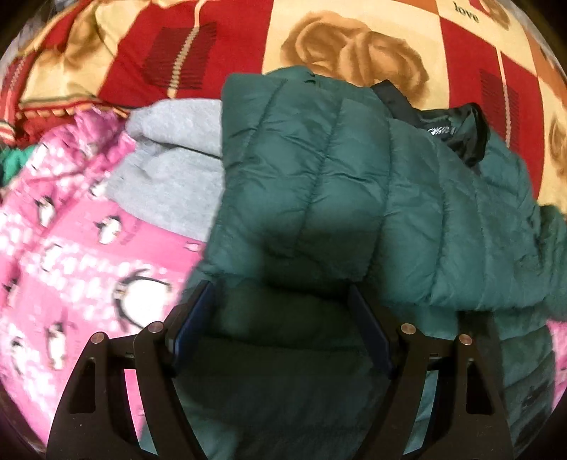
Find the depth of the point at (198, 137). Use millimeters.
216 millimeters

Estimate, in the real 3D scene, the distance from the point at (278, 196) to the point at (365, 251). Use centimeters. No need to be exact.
6 centimeters

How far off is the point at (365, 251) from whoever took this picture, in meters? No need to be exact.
0.12 meters

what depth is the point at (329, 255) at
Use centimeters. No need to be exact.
12 centimeters

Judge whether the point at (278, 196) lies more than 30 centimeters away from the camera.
no

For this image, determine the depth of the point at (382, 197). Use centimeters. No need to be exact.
12 centimeters

